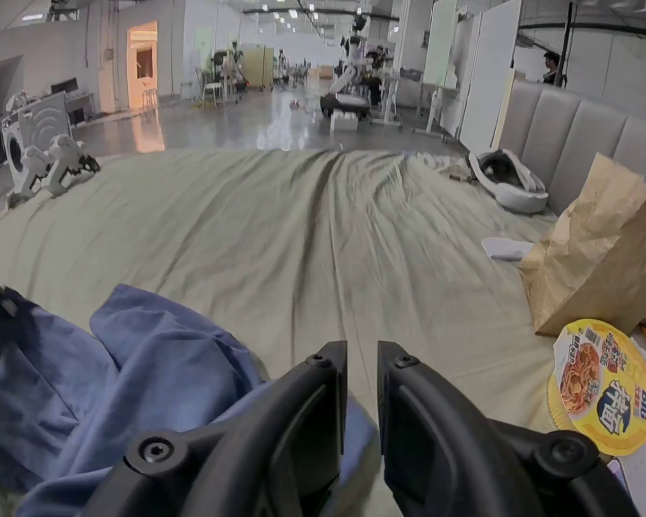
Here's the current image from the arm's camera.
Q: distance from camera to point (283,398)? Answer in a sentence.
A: I'd estimate 2.9 inches.
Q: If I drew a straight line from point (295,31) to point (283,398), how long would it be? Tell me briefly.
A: roughly 285.3 inches
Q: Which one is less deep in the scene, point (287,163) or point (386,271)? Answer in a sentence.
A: Point (386,271) is nearer the lens.
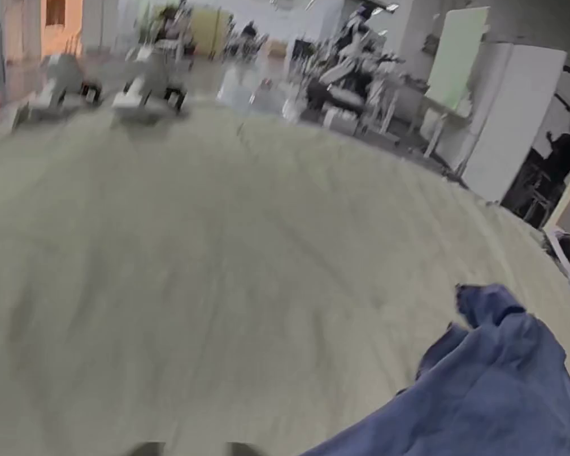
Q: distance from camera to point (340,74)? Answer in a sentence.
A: I'd estimate 147.9 inches.
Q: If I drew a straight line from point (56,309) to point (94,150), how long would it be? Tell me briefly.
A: roughly 14.2 inches
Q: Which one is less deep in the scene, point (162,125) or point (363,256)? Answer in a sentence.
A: Point (363,256) is nearer the lens.
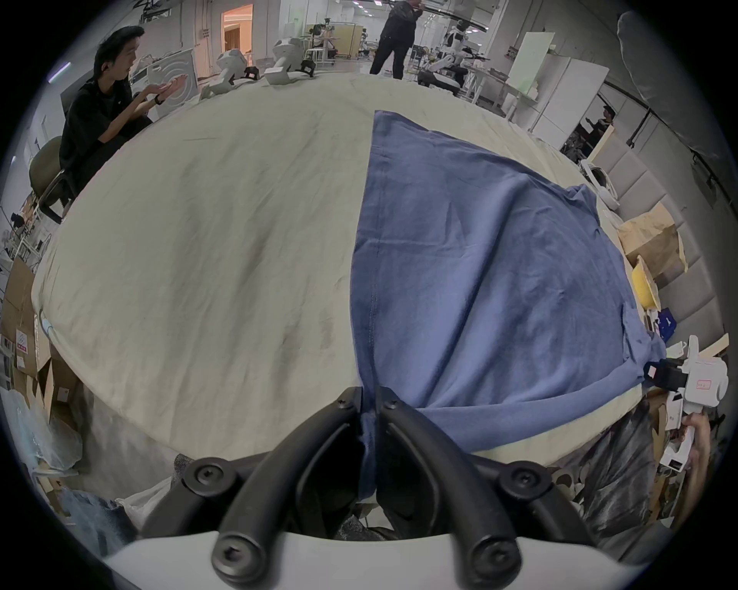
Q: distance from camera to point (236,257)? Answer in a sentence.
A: I'd estimate 5.8 inches.
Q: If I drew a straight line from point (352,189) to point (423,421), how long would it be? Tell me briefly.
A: roughly 8.0 inches
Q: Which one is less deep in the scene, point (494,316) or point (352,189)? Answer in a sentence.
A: Point (494,316) is nearer the lens.
